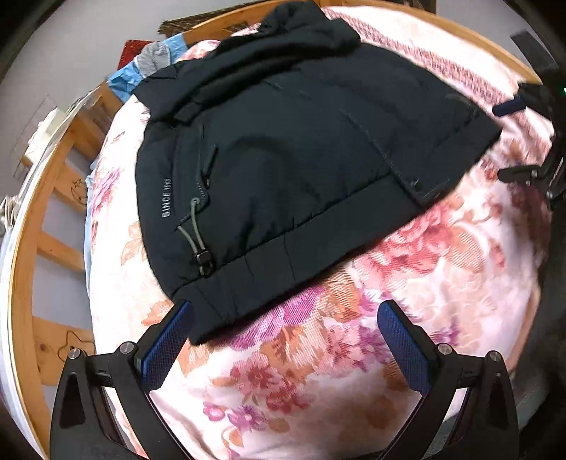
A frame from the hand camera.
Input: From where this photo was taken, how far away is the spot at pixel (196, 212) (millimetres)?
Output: 179 millimetres
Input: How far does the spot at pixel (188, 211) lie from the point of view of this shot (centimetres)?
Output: 18.2 centimetres
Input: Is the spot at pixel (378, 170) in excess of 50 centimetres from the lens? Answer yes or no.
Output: No
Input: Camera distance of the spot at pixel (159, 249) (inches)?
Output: 6.7 inches
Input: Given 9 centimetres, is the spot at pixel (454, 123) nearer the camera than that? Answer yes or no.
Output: No
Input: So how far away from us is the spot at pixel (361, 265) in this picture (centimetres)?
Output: 18.2 centimetres
